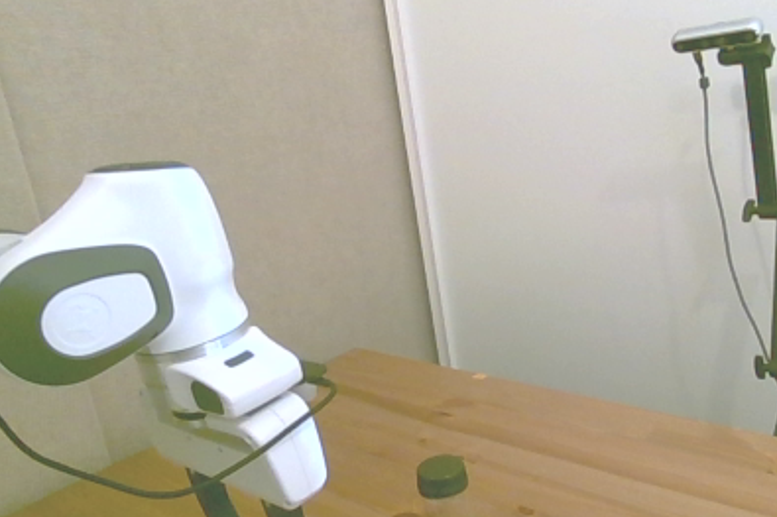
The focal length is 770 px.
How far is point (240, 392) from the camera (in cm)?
53.3
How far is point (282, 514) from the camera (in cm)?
59.3
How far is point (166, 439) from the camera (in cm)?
65.4
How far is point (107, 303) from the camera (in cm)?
49.0
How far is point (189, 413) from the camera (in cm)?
58.4
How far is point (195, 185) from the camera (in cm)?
55.3
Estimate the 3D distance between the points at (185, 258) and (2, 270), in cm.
11.0
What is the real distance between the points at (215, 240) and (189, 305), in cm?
5.0
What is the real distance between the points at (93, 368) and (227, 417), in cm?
9.8
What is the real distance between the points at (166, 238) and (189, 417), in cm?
14.3
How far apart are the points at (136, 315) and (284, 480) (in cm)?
15.3
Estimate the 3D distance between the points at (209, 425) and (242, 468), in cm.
4.6
